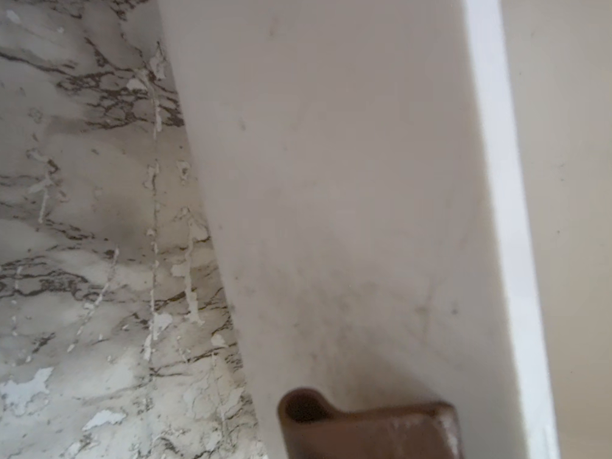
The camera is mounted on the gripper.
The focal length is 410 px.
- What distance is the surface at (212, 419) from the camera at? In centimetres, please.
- 19cm
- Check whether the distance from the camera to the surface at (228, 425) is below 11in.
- yes
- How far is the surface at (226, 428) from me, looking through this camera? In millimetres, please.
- 194mm
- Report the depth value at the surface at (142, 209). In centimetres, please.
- 17cm
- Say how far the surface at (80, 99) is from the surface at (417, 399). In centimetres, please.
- 15cm
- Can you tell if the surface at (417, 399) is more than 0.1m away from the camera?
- no
